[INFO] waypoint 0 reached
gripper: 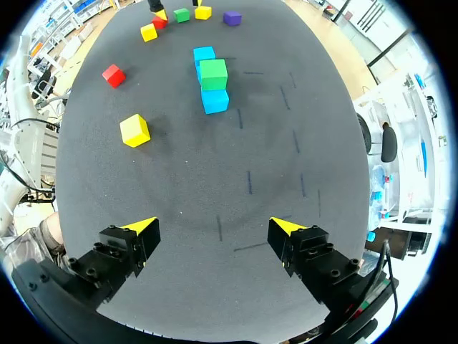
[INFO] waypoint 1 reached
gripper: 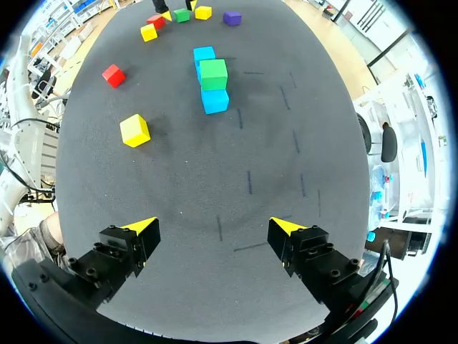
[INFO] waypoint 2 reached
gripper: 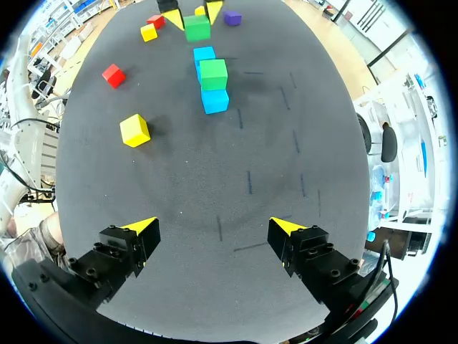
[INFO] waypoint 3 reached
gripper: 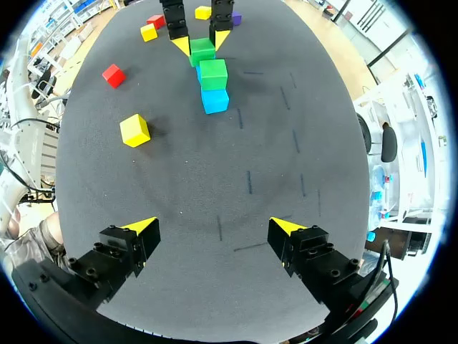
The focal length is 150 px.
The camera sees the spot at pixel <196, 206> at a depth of 188 millimetres.
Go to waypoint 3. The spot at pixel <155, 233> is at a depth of 94 millimetres.
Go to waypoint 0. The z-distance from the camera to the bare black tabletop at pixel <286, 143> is 203 millimetres.
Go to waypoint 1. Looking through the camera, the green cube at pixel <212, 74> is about 149 millimetres away.
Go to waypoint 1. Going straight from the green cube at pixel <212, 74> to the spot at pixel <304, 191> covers 200 millimetres.
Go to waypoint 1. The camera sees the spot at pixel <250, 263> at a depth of 183 millimetres.
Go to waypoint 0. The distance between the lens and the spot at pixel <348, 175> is 205 millimetres.
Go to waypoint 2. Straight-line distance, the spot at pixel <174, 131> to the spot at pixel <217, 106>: 67 millimetres.
